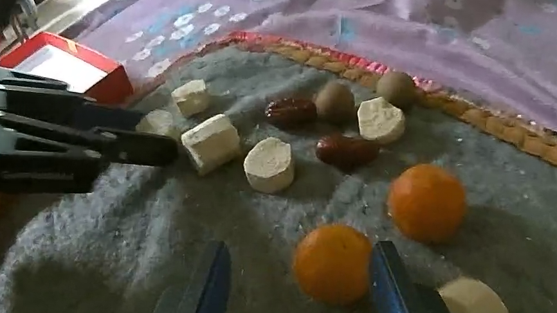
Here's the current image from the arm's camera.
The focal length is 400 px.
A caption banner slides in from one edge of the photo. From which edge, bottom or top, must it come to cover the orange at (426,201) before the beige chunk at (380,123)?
bottom

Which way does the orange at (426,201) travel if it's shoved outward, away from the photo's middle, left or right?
right

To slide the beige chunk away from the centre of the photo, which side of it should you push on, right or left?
left

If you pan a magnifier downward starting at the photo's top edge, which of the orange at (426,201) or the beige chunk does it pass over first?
the beige chunk

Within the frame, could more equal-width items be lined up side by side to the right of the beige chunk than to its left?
no

